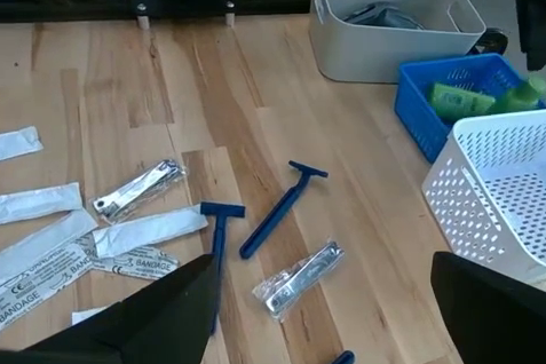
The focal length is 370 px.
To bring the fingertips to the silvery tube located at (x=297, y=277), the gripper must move 12 mm to the left, 111 mm down and 172 mm forward.
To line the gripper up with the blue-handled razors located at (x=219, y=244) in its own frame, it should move 77 mm to the left and 86 mm down.
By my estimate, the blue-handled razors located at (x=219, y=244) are 312 mm from the camera.
